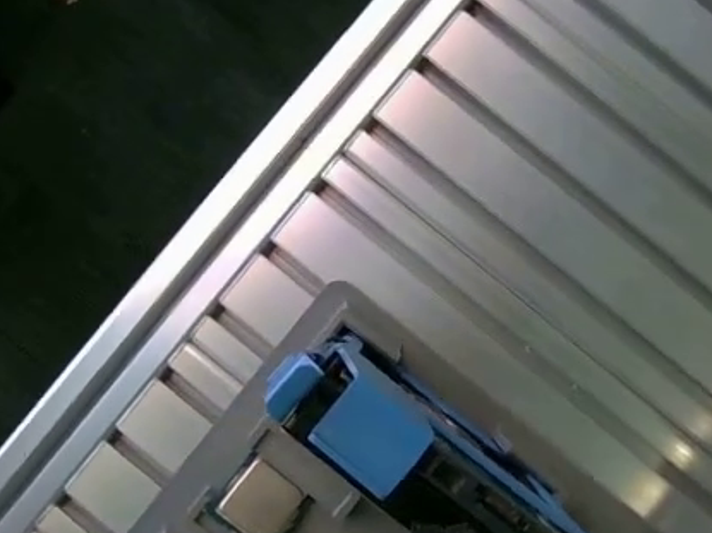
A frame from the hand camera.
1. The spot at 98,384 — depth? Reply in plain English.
Roughly 0.343 m.
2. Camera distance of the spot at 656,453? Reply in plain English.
I'd say 0.325 m.
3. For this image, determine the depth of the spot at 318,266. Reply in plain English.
0.336 m.
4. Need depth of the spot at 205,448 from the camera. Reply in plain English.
Depth: 0.329 m.
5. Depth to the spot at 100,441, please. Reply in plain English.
The spot at 100,441 sits about 0.339 m away.
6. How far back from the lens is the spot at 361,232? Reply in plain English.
That's 0.338 m.
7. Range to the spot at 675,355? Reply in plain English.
That's 0.325 m.
